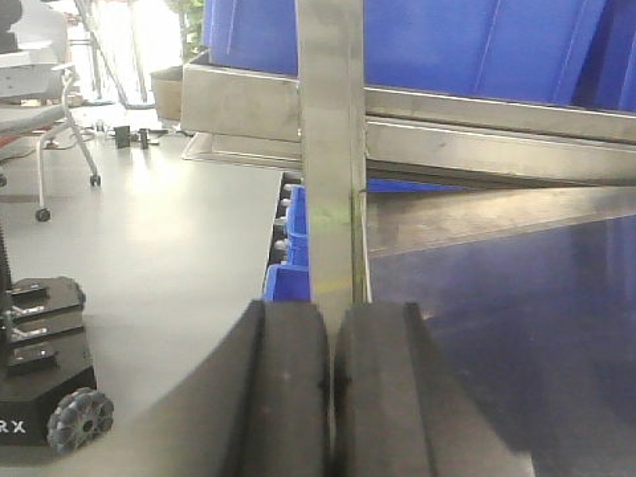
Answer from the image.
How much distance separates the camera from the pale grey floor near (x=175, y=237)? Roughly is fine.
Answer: roughly 249cm
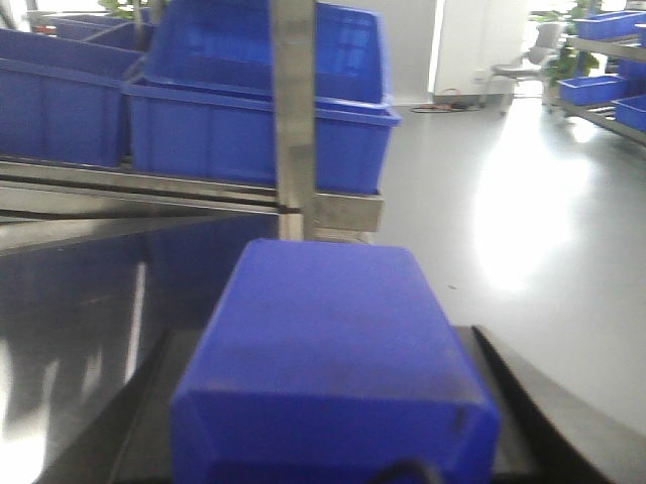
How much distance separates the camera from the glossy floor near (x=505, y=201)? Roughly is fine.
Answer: roughly 273cm
